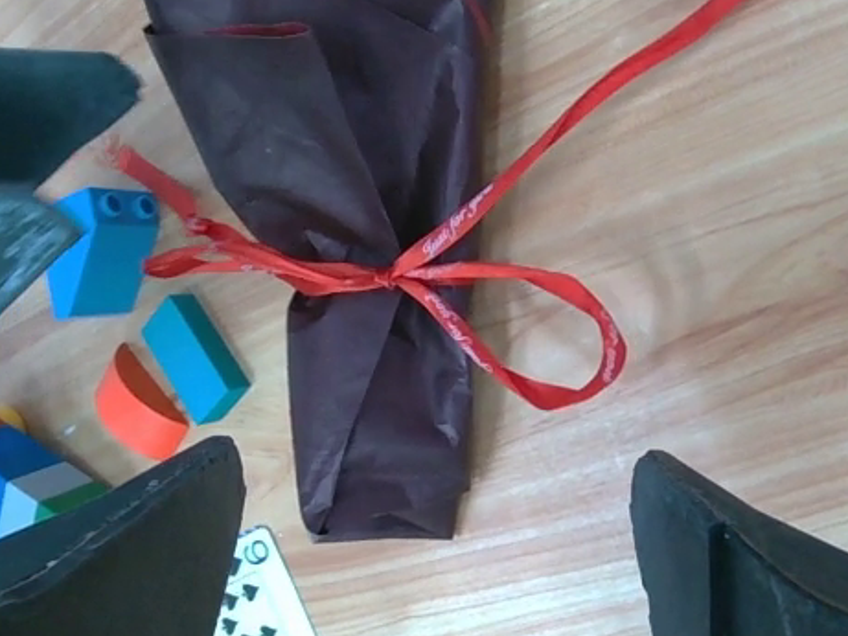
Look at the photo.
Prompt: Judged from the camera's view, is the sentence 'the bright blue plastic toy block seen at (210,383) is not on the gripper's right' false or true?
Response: true

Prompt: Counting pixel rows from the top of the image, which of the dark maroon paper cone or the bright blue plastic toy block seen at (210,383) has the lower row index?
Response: the dark maroon paper cone

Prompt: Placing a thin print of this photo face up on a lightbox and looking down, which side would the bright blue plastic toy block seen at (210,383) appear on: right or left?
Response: left

